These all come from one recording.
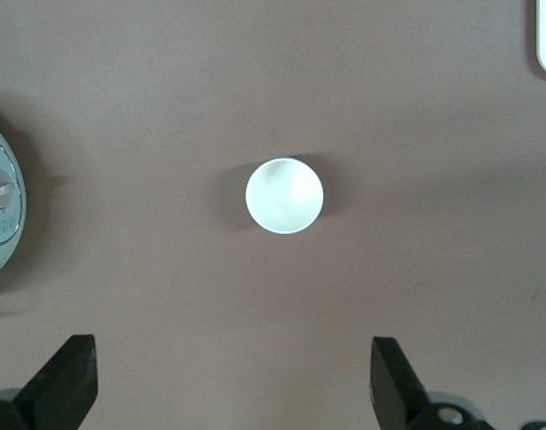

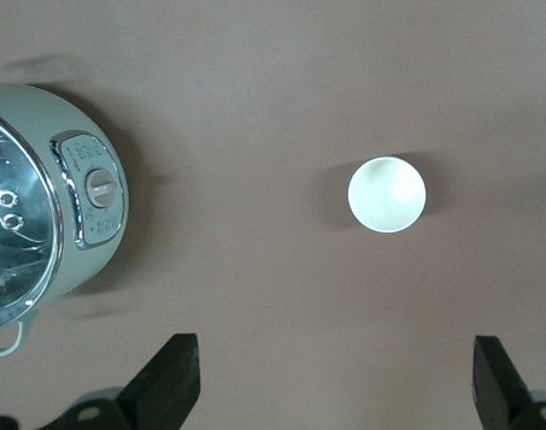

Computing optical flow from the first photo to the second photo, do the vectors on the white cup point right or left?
right

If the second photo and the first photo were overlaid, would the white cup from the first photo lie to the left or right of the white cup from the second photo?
left

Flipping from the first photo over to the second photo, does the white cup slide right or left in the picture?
right

